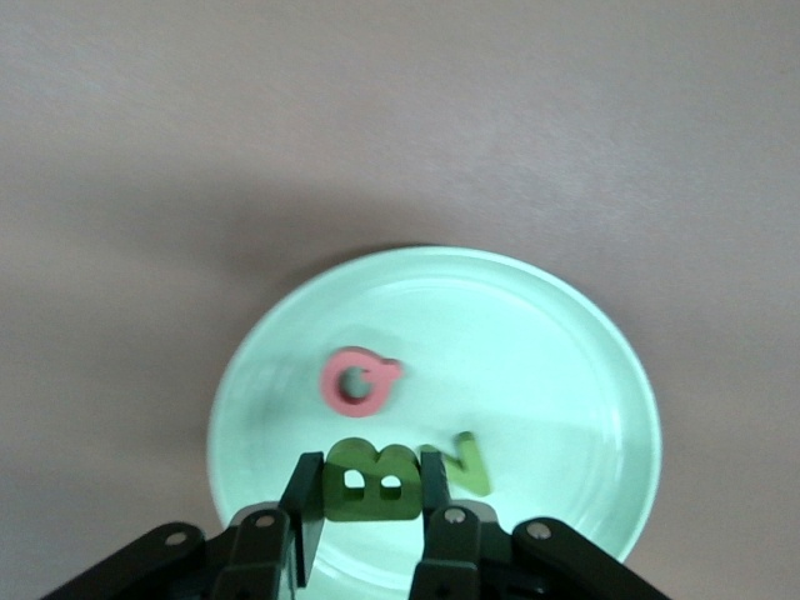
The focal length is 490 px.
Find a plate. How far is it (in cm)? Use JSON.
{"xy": [513, 361], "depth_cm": 22.2}
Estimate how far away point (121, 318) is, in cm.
22.6
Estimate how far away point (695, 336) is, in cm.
22.2
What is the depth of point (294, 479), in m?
0.139
